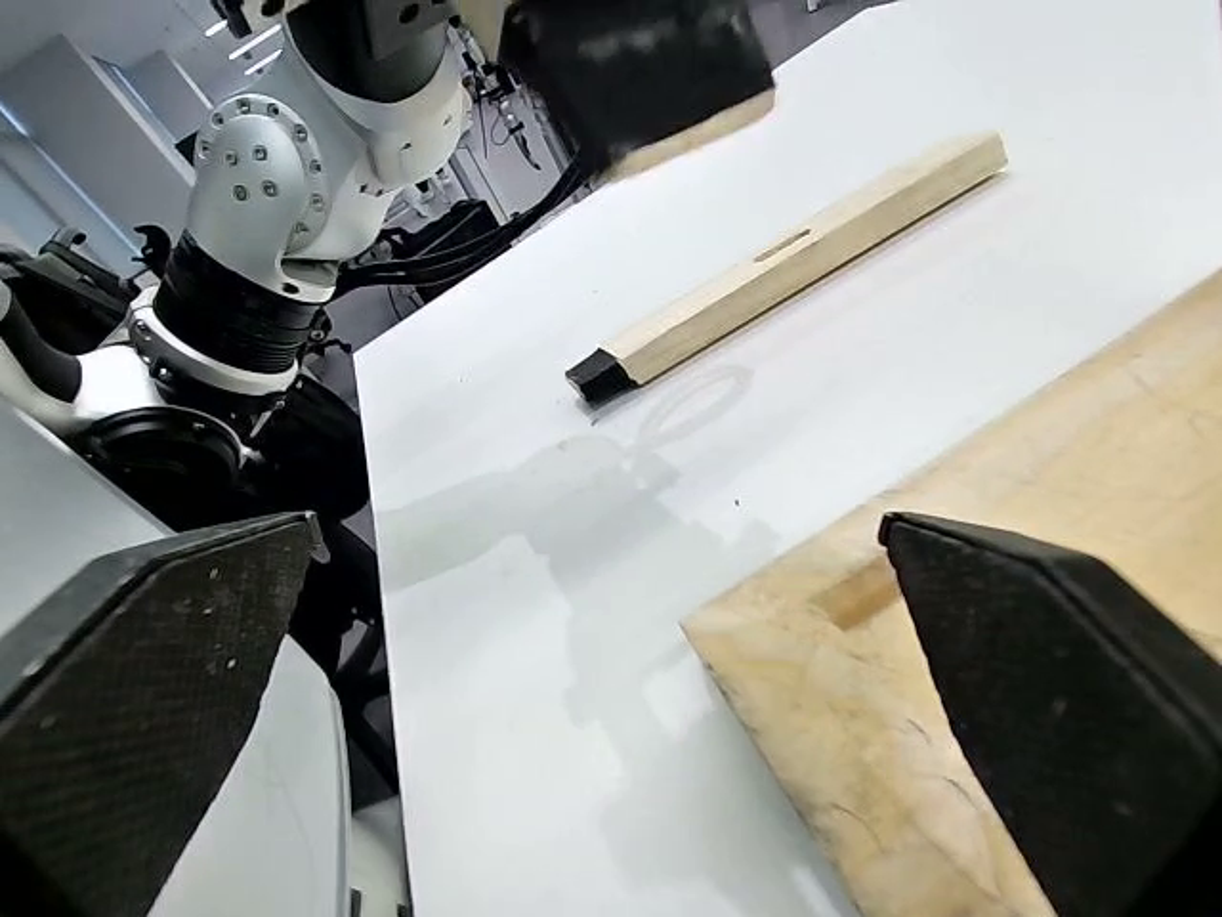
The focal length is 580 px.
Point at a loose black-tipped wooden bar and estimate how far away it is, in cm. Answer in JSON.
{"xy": [783, 258], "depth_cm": 28.7}
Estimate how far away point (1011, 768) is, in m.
0.07
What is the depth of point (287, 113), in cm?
21.8
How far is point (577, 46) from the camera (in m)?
0.09
